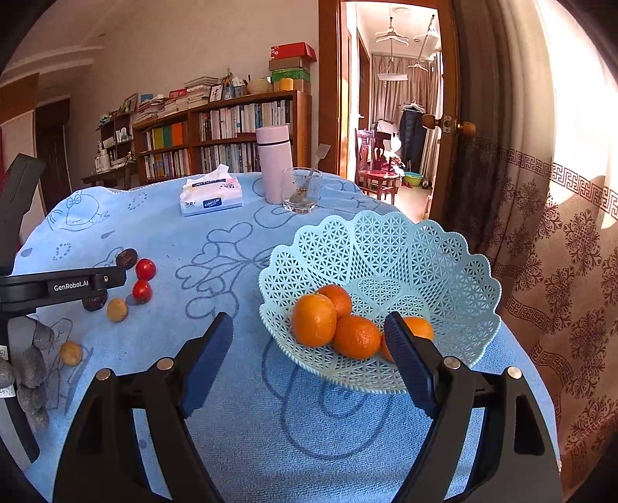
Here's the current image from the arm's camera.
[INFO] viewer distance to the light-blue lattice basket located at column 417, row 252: 25 centimeters.
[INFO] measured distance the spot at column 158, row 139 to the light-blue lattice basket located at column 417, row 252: 215 centimeters.
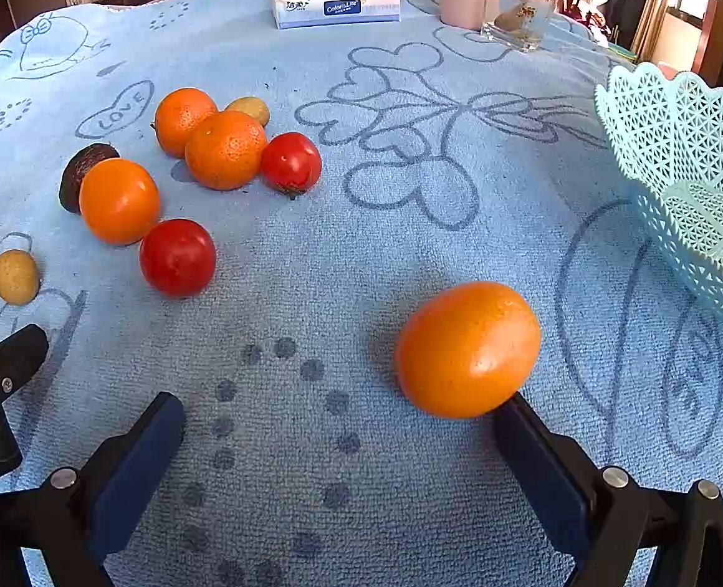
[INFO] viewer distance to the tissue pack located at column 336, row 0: 29 centimeters.
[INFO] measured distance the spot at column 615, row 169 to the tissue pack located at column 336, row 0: 29 centimeters.
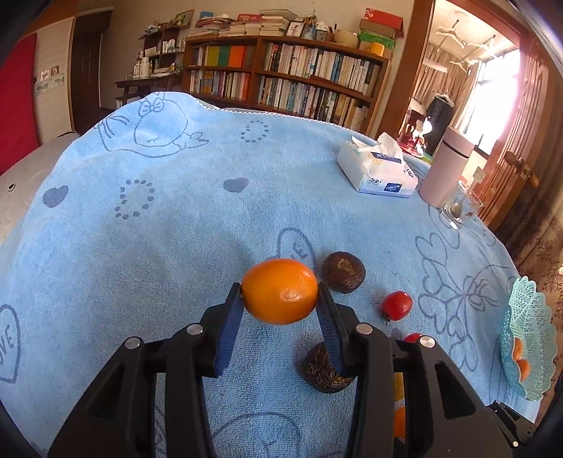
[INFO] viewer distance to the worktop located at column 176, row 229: 19 centimeters.
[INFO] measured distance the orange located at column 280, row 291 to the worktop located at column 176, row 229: 14 centimeters.
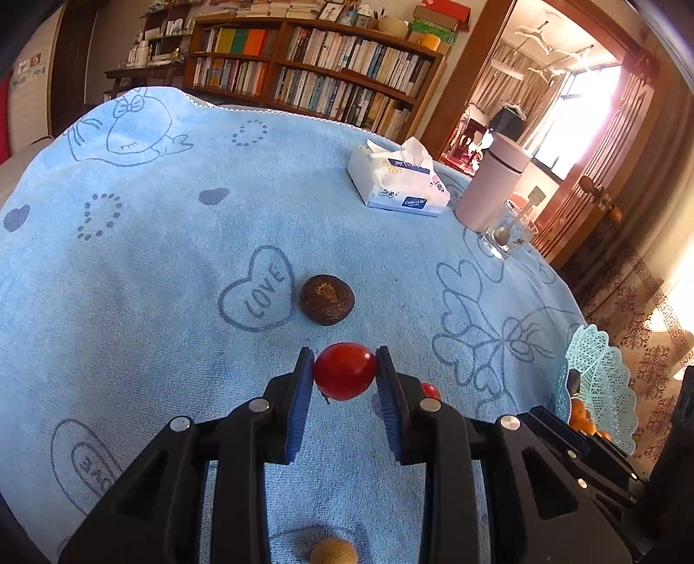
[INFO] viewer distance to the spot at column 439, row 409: 7 centimeters.
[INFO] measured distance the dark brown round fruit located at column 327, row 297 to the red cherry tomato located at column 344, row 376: 8 centimeters.
